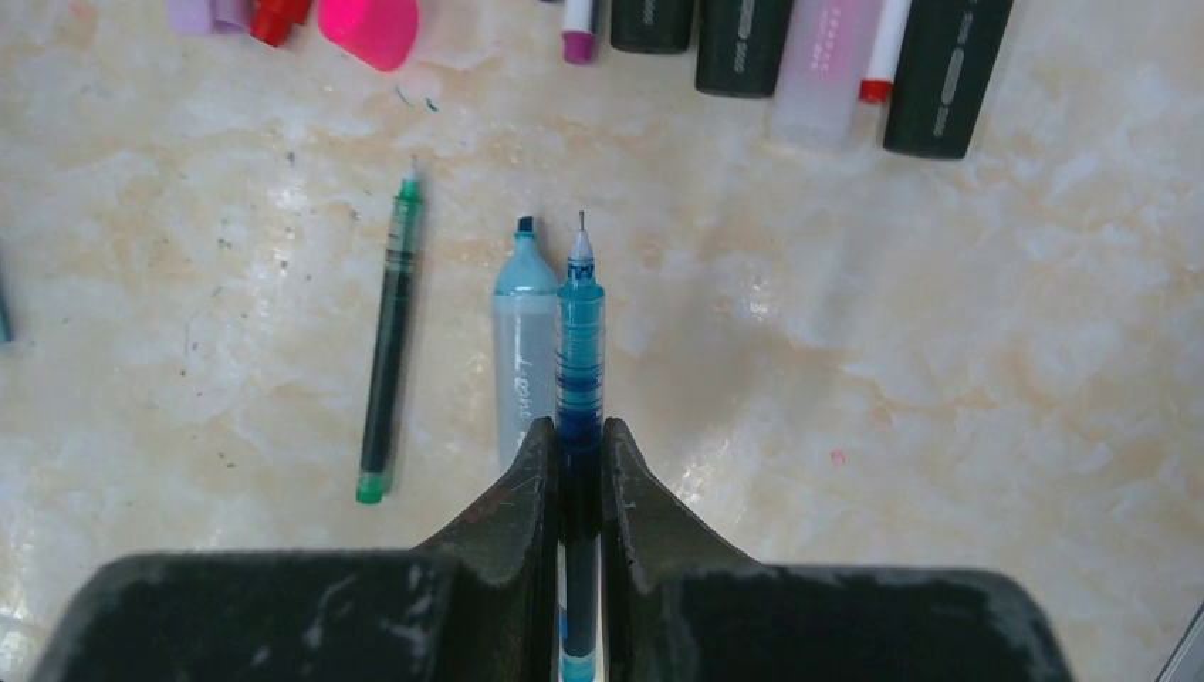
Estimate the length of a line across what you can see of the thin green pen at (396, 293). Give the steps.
Actual span ≈ 12.2 cm
Edge pixels: (371, 503), (413, 160)
Span in pixels = sqrt((413 - 371)^2 + (503 - 160)^2) = 346 px
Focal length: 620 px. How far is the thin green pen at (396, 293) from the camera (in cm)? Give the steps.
Distance from the camera = focal length * actual span / span in pixels = 620 * 12.2 / 346 = 21.9 cm
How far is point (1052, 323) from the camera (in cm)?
19.3
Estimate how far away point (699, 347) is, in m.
0.207
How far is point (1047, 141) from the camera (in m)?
0.184
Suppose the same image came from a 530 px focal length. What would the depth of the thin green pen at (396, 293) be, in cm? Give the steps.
Distance from the camera = focal length * actual span / span in pixels = 530 * 12.2 / 346 = 18.7 cm
